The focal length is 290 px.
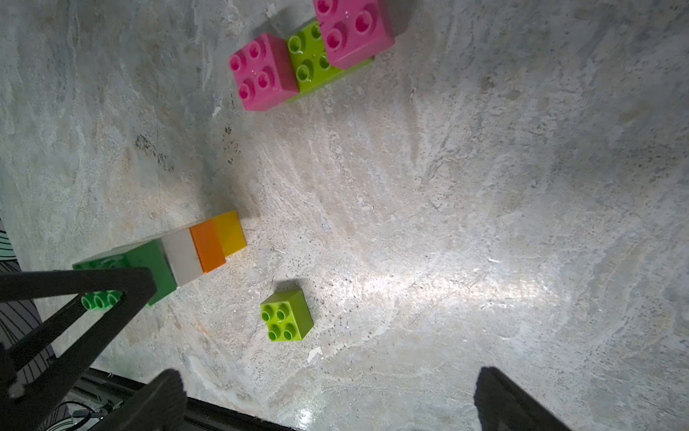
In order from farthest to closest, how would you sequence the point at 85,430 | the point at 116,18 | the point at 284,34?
the point at 85,430 > the point at 116,18 > the point at 284,34

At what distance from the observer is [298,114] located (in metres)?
0.20

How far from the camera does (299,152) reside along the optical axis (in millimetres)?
209

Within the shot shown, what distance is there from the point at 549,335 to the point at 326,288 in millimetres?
140

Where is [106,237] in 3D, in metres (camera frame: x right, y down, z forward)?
(-0.296, 0.026, 0.347)

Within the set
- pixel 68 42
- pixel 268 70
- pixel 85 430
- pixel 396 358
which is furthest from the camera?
pixel 85 430

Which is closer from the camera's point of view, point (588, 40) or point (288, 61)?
point (588, 40)

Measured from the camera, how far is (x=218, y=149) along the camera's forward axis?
0.782ft

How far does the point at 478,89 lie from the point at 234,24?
0.550 feet

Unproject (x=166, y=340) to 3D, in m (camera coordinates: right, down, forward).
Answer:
(-0.218, 0.143, 0.346)

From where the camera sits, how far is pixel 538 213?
0.16 m

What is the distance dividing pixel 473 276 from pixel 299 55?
0.539ft

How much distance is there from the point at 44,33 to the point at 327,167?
36.3 centimetres

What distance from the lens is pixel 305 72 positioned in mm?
181

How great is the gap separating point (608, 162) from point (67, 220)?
1.830 feet

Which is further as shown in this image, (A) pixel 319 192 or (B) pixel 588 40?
(A) pixel 319 192

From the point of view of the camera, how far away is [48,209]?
397 millimetres

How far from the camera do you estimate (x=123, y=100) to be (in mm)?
273

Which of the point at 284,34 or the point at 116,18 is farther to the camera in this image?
the point at 116,18

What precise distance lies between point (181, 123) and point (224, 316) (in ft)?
0.58

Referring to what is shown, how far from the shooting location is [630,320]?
0.16 meters

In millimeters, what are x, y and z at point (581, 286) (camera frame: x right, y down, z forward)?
(122, 34, 161)

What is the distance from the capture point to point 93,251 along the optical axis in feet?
1.21
